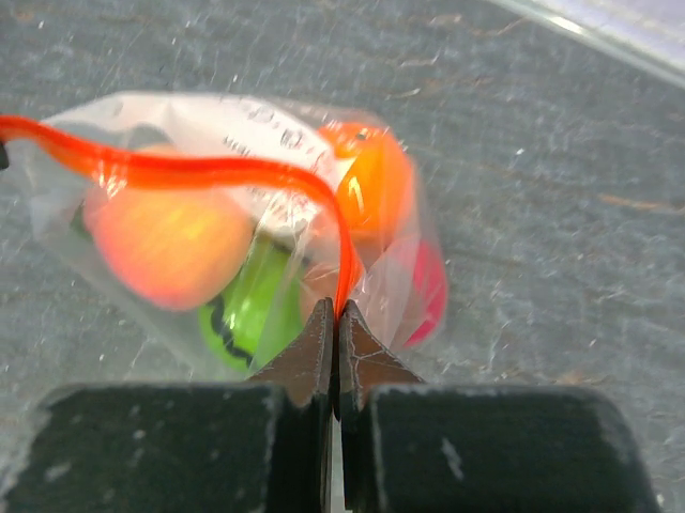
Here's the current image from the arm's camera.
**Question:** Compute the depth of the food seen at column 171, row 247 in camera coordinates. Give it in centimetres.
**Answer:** 18 centimetres

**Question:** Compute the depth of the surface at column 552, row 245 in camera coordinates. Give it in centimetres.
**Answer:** 35 centimetres

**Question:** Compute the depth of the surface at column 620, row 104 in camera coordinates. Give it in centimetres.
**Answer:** 40 centimetres

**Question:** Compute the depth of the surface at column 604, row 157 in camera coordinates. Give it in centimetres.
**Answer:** 38 centimetres

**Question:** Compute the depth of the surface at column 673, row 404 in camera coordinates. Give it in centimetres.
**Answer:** 31 centimetres

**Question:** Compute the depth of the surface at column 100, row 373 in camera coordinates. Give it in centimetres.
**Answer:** 29 centimetres

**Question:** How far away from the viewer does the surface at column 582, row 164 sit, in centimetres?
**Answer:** 38 centimetres

